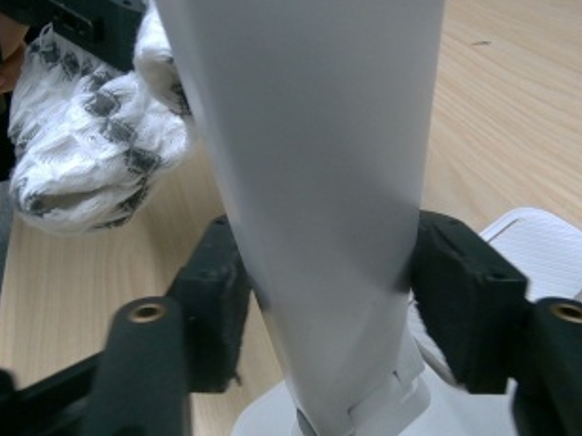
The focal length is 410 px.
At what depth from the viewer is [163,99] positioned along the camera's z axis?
0.105 metres

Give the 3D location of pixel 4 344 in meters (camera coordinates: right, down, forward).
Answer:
(-0.134, 0.059, 0.193)

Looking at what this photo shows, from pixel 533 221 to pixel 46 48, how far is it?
228 mm

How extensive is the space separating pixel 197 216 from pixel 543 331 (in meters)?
0.202

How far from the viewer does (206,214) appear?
9.41 inches

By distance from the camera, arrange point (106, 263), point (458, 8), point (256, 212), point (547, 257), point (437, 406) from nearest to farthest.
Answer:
point (256, 212), point (437, 406), point (547, 257), point (106, 263), point (458, 8)

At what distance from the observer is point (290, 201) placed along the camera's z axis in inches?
2.46

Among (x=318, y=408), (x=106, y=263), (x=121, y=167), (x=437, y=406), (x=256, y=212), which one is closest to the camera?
(x=256, y=212)

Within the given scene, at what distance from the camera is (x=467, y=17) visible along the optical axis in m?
0.389

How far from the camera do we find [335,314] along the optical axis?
0.263 ft

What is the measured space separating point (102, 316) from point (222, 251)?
146 mm

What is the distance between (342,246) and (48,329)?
0.183m

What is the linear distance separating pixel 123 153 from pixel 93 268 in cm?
12.7

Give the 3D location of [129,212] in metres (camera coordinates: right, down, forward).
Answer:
(-0.051, -0.002, 0.132)

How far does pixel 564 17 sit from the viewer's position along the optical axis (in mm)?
364

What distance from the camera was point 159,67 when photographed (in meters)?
0.094

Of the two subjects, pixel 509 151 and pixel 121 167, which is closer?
pixel 121 167

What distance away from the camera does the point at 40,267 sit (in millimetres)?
226

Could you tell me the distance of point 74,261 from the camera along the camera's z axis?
0.740ft

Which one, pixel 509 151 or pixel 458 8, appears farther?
pixel 458 8

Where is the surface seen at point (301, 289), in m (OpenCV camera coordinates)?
(0.002, 0.013, 0.074)

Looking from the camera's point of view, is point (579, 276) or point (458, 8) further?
point (458, 8)
